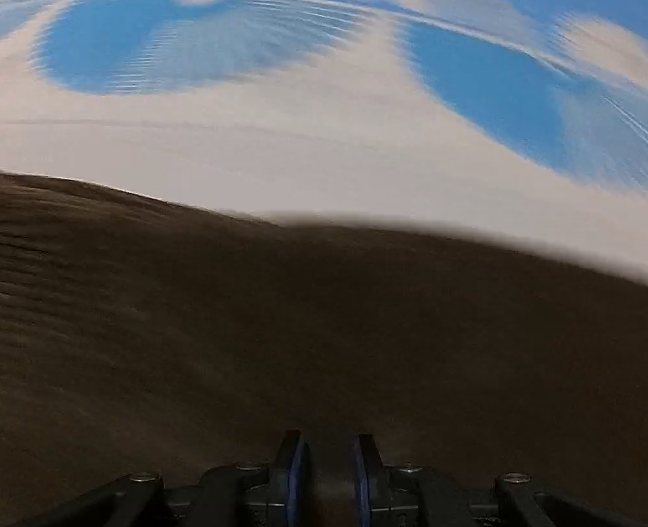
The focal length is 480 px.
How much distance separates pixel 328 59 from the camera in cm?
31.6

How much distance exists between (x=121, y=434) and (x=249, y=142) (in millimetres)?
181

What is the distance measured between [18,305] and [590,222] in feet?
0.94

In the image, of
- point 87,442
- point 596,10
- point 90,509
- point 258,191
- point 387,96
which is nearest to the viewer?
point 90,509

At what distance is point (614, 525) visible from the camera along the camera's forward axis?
63mm

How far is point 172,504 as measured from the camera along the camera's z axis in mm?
81

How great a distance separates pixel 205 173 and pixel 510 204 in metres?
0.17

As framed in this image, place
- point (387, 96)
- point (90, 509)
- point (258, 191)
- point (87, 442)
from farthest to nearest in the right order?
1. point (387, 96)
2. point (258, 191)
3. point (87, 442)
4. point (90, 509)

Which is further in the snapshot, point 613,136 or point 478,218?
point 613,136

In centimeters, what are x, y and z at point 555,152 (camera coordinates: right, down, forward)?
(14.9, -7.7, 28.6)

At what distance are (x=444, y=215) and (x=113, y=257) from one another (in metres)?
0.16

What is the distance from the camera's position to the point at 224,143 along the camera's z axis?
0.857 feet

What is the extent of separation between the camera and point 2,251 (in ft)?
0.45

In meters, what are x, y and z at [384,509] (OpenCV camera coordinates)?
(0.012, 0.047, 0.084)

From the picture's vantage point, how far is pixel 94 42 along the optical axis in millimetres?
323

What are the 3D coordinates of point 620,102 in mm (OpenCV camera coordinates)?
(247, -146, 340)

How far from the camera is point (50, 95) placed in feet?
0.94

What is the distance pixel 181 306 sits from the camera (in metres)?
0.14

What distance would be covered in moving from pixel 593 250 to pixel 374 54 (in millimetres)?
200

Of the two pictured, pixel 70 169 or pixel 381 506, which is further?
pixel 70 169

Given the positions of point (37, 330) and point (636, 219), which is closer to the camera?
point (37, 330)

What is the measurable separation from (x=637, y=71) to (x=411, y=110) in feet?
0.95

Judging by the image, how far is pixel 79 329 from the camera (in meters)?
0.13
